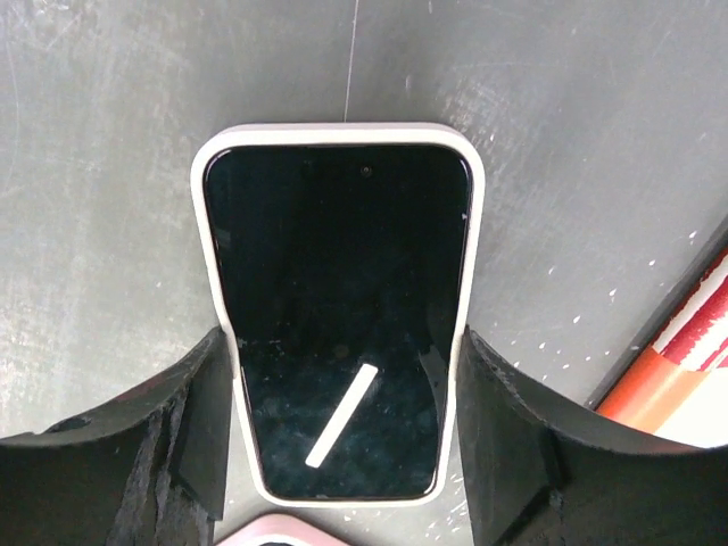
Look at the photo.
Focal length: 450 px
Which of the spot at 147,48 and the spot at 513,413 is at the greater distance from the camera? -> spot at 147,48
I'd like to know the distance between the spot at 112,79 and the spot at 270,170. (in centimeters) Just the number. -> 4
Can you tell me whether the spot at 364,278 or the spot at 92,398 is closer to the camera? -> spot at 364,278
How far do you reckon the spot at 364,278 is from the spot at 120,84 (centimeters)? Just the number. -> 8
